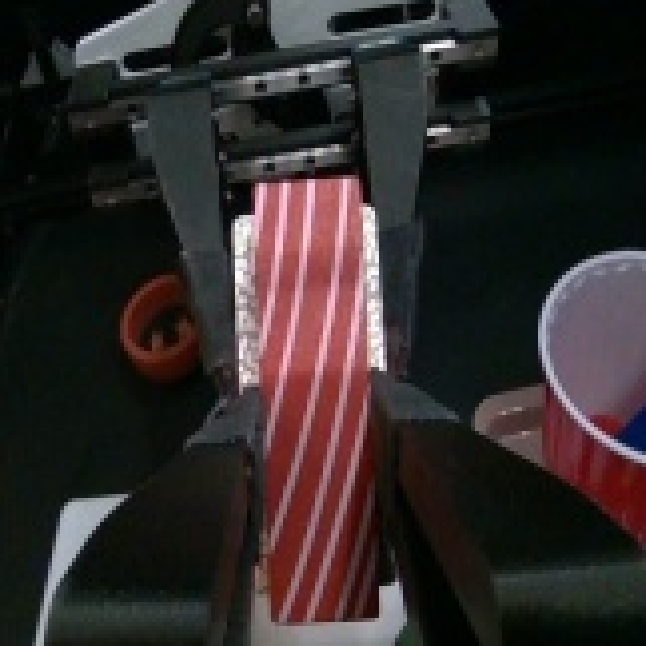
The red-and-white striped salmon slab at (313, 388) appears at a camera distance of 5.4 in.
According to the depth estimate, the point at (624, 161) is 20.8 in from the camera.
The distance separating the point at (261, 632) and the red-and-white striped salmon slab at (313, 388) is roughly 9.8 in.
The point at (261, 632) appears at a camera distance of 13.8 in.
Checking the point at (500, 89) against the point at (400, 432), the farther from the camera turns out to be the point at (500, 89).
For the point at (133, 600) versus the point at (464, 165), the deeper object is the point at (464, 165).
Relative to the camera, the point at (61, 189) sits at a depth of 23.5 in.
